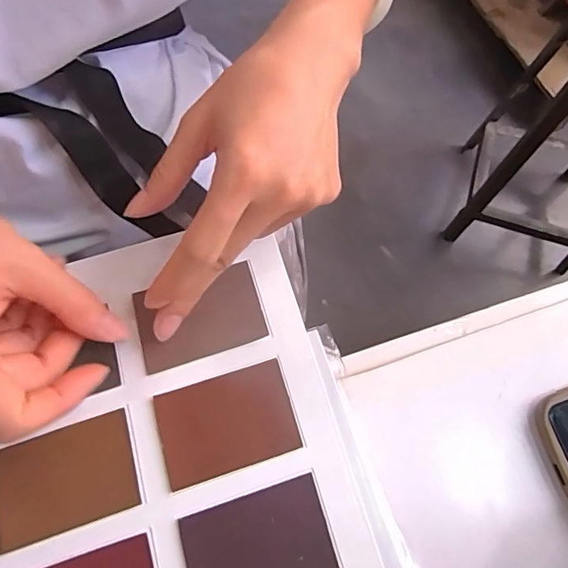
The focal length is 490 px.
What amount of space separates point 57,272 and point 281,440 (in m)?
0.137

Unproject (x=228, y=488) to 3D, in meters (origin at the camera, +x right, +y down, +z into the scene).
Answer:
(-0.027, 0.101, 0.253)

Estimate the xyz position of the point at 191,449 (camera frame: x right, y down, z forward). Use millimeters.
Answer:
(-46, 84, 259)

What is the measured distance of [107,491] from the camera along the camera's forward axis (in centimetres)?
25.6

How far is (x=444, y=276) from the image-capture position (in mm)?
1117

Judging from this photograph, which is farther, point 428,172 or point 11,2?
point 428,172

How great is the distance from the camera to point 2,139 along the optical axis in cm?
28.2

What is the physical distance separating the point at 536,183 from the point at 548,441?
3.711ft

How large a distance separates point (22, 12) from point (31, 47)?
2.0 centimetres

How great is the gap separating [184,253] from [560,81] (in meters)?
1.284

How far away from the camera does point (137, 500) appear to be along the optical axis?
0.829ft

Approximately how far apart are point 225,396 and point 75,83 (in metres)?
0.198

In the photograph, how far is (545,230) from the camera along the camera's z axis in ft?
3.363

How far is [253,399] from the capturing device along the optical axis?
0.267m

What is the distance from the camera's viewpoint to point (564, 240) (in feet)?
3.424

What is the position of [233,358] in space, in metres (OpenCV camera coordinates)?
(-0.027, 0.040, 0.274)

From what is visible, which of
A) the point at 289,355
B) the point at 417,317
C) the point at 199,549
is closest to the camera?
the point at 199,549

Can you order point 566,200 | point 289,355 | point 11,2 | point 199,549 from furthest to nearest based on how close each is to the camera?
point 566,200
point 289,355
point 199,549
point 11,2

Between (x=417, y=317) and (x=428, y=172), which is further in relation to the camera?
(x=428, y=172)

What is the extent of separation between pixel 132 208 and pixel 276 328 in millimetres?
100

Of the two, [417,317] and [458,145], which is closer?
[417,317]

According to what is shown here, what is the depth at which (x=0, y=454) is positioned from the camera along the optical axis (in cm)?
26.5

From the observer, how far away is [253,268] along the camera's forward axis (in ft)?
0.955
